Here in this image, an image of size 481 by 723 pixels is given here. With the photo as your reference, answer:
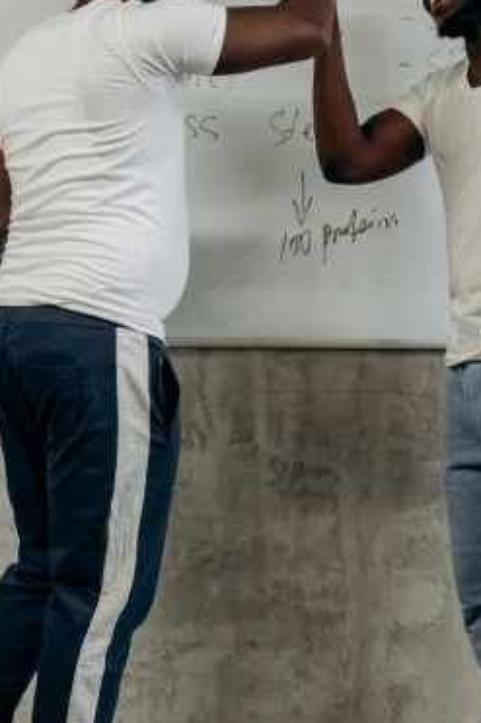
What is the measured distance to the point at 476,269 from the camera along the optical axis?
7.78 ft

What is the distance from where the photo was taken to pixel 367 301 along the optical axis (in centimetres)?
273

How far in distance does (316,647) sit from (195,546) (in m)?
0.29

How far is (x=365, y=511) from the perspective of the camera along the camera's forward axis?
276 cm

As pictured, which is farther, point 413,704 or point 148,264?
point 413,704

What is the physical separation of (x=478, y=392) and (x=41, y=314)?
72 centimetres

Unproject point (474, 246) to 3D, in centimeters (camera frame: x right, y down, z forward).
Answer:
(39, -19, 238)

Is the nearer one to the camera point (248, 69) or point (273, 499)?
point (248, 69)

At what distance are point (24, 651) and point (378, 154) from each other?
103cm

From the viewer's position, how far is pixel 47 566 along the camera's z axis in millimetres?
2334

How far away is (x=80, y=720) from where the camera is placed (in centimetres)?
218

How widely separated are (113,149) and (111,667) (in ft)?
2.56

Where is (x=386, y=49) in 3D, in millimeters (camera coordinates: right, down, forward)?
(279, -593, 2718)

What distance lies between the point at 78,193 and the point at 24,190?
4.3 inches

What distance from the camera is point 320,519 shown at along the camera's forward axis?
2759 millimetres

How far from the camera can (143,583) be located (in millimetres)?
2237

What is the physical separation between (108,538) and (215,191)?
2.69 ft

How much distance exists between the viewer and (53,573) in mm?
2205

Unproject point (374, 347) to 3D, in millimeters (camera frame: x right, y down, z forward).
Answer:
(254, -26, 2738)

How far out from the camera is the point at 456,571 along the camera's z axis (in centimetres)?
249
